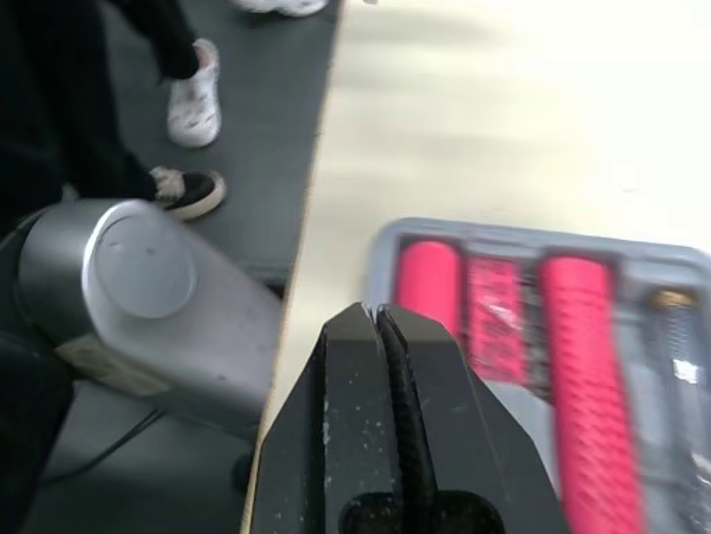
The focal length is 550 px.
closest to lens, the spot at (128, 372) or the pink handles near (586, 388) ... The pink handles near (586, 388)
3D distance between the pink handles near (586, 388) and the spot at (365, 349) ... 110 millimeters
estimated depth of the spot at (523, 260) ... 193 millimeters
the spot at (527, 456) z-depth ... 63 millimeters
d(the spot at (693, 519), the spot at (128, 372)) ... 237 millimeters
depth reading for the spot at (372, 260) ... 192 millimeters
